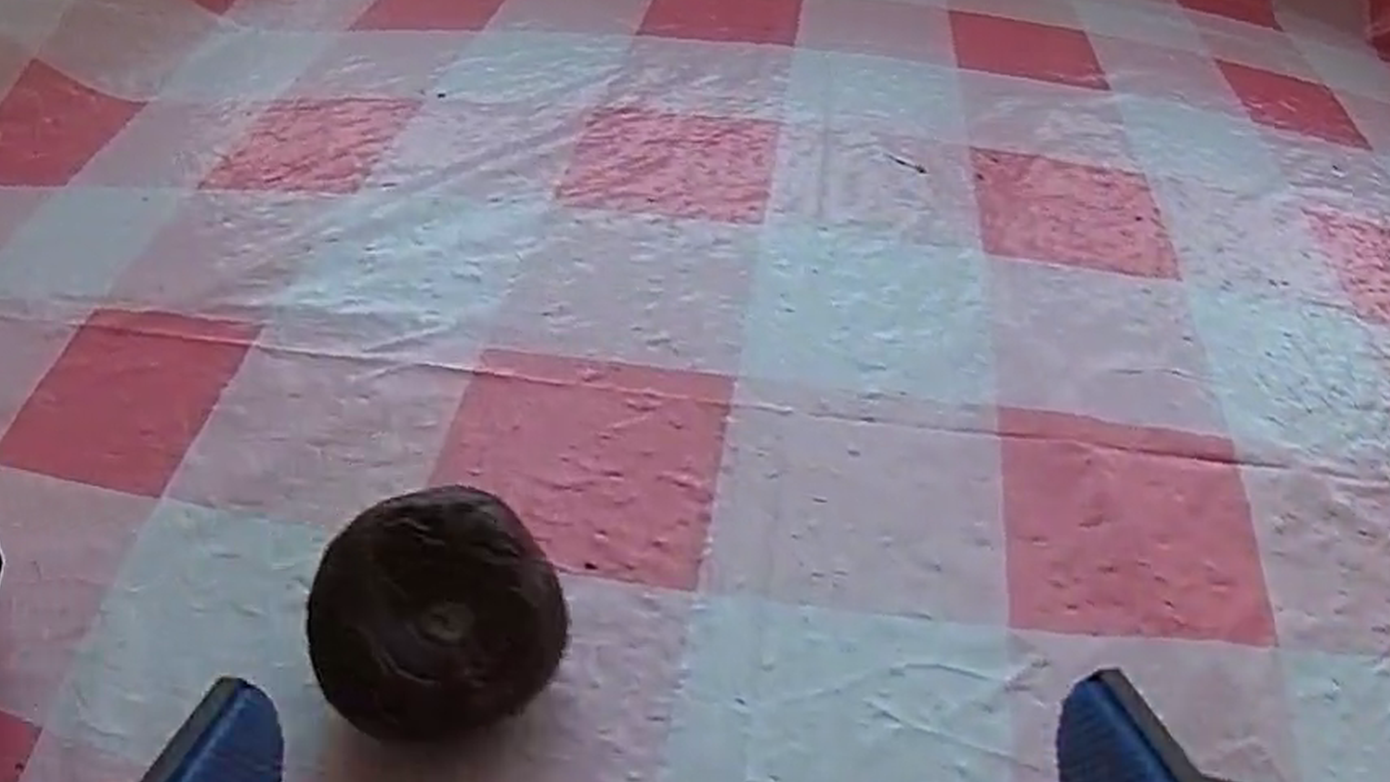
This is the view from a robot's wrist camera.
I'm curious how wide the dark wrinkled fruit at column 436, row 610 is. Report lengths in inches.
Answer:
I'd say 1.6 inches.
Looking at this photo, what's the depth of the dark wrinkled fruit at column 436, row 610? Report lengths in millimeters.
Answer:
The camera is 147 millimeters from the dark wrinkled fruit at column 436, row 610.
